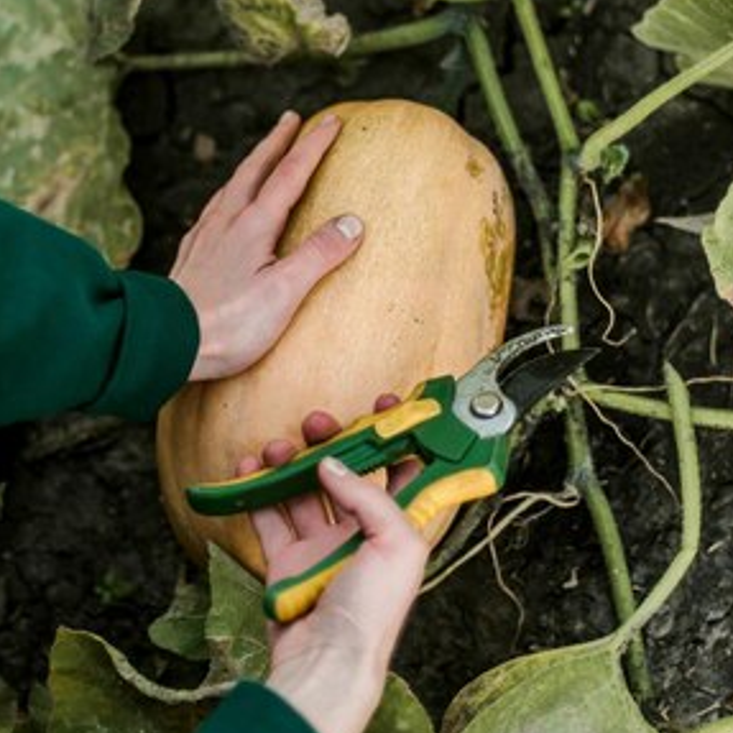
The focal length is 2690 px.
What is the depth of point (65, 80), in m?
1.51
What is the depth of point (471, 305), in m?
1.37
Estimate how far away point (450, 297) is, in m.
1.36
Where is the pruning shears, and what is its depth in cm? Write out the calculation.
Location: (422, 435)
Endpoints: (197, 512), (591, 353)
Size in pixels = √((591 − 197)² + (512 − 353)²) = 425 px
Real size ≈ 20.2 cm
Depth = focal length × real size / size in pixels = 2690 × 20.2 / 425 = 127.9 cm
